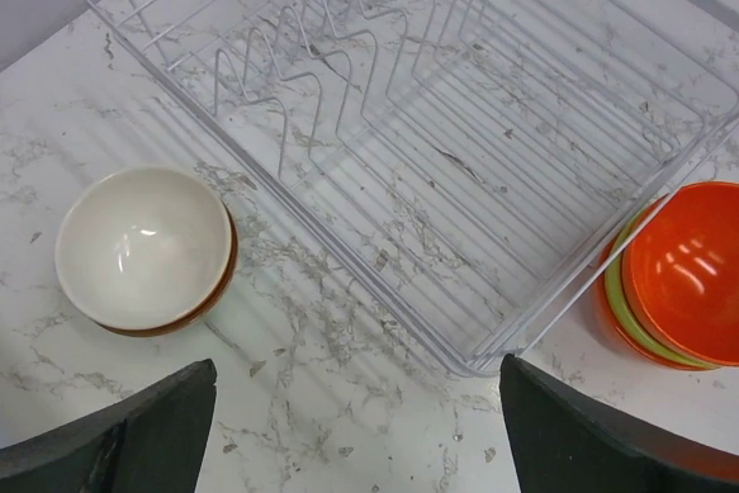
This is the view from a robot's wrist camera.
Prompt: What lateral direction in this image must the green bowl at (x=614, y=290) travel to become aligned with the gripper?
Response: left

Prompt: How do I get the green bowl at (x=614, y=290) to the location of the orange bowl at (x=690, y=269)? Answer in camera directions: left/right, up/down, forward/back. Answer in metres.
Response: right: 0.054, up: 0.014, forward: 0.008

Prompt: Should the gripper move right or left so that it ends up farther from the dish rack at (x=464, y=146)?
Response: left

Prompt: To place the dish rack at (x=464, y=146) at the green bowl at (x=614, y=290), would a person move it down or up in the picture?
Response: down

